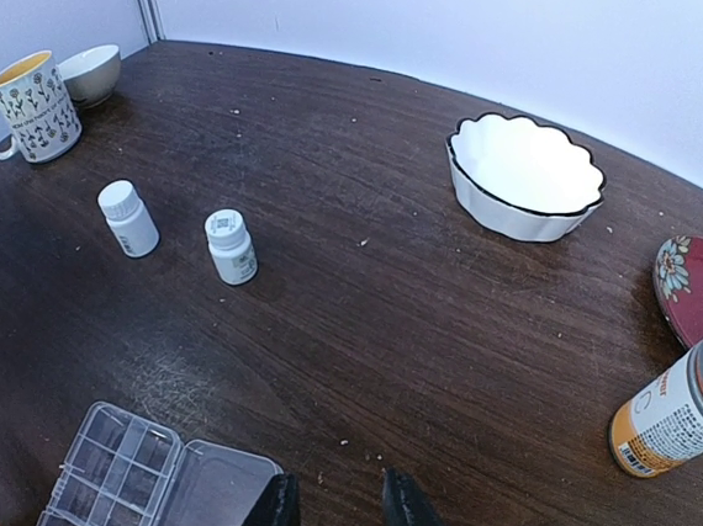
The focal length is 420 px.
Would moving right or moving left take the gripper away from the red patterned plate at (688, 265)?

Left.

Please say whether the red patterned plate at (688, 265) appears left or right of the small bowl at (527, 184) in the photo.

Right.

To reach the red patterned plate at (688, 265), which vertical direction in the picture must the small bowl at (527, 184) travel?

Down.

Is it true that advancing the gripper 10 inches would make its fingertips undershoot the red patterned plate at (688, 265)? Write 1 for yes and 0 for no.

0

